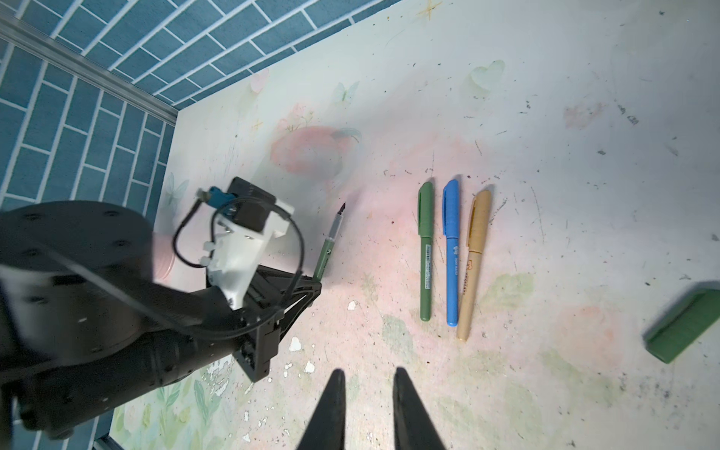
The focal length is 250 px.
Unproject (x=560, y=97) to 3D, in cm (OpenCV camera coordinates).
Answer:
(19.4, -11.5, 24.9)

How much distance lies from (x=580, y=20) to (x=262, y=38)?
1.511 feet

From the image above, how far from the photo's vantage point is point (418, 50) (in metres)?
0.345

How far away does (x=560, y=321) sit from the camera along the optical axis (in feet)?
0.689

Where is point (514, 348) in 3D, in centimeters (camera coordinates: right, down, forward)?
(13.7, 10.2, 22.1)

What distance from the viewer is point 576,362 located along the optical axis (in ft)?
0.654

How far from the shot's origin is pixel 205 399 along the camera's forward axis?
1.323ft

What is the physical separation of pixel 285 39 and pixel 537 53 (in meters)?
0.399

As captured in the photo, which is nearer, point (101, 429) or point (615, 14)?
point (615, 14)

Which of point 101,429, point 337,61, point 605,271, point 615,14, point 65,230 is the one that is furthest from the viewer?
point 101,429

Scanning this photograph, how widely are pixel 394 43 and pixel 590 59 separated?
23.0 centimetres

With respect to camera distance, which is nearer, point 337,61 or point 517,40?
point 517,40

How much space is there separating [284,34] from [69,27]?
1.290ft

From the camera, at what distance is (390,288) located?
29.0 centimetres

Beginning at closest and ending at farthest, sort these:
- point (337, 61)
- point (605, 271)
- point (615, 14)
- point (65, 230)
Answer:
point (65, 230), point (605, 271), point (615, 14), point (337, 61)

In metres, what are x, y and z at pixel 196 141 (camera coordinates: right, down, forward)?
(-0.377, -0.179, 0.598)

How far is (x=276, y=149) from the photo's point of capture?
0.446 m

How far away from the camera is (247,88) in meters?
0.537

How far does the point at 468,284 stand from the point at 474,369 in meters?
0.073

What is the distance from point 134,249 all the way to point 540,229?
29.8 cm

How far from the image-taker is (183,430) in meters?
0.415

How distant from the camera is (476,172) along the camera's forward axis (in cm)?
27.2
